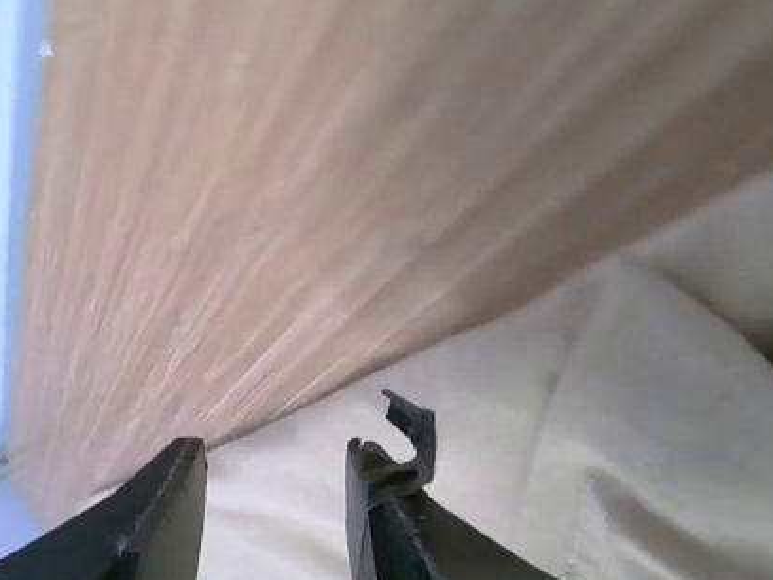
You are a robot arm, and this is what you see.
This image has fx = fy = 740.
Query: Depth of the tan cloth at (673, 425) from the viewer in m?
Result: About 0.139m
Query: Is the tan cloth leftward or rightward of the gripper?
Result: Right
